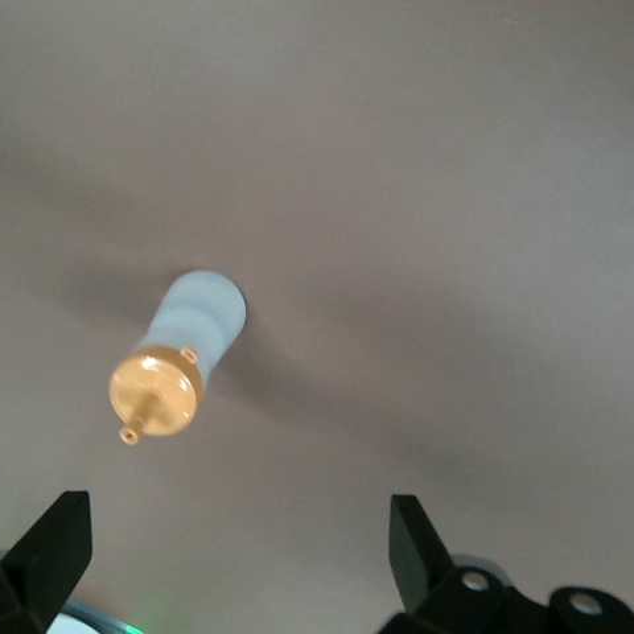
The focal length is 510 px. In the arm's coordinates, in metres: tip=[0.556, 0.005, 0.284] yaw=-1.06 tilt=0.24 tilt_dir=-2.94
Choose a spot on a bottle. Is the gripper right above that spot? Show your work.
Bottle: at (176, 369)
Where the gripper would land: (286, 275)
Offset right in the picture: about -0.051 m
Offset up in the picture: about -0.007 m
Picture right, in the arm's axes = (cos(yaw), sin(yaw)) = (cos(-1.06), sin(-1.06)) = (0.489, -0.872)
Picture up, in the arm's axes = (-sin(yaw), cos(yaw)) = (0.872, 0.489)
Move = offset right * picture right + offset up * picture up = -0.051 * (0.489, -0.872) + (-0.007) * (0.872, 0.489) = (-0.031, 0.041) m
Target = tip + move = (0.556, 0.005) + (-0.031, 0.041) = (0.525, 0.046) m
Length of the move = sqrt((-0.031)^2 + 0.041^2) = 0.051 m
Lined up (within 0.02 m)? 0.051 >= 0.02, so no
